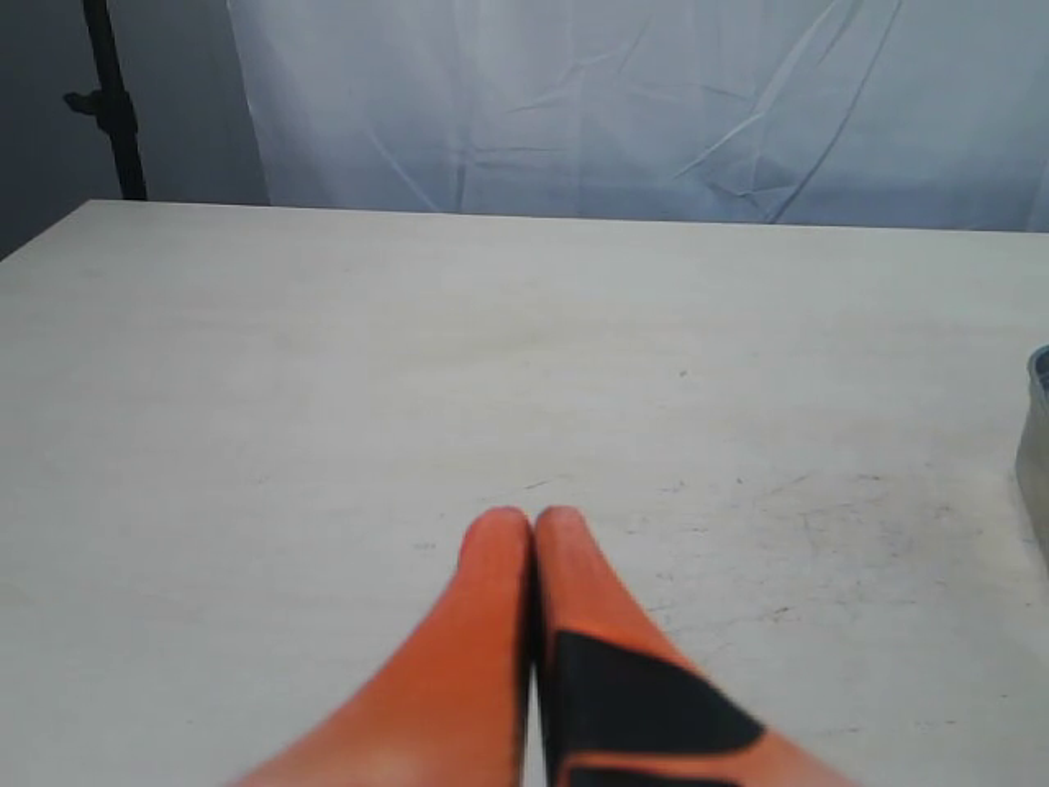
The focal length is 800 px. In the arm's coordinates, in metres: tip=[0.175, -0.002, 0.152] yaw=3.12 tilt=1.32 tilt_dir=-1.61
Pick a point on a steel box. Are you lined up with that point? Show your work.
Steel box: at (1036, 443)
Where the gripper would land if lowered vertically: below the picture
Error right in the picture ~ 0.240 m
Error up in the picture ~ 0.201 m
Picture right, in the arm's axes = (cos(yaw), sin(yaw)) = (cos(3.12), sin(3.12)) = (-1.000, 0.022)
Picture up, in the arm's axes = (-sin(yaw), cos(yaw)) = (-0.022, -1.000)
Move = error right * picture right + error up * picture up = 0.240 * (-1.000, 0.022) + 0.201 * (-0.022, -1.000) = (-0.244, -0.196) m
New position = tip + move = (0.175, -0.002) + (-0.244, -0.196) = (-0.069, -0.198) m
Distance to move = sqrt((-0.244)**2 + (-0.196)**2) = 0.313 m
Lined up (within 0.02 m)? 0.313 >= 0.02, so no
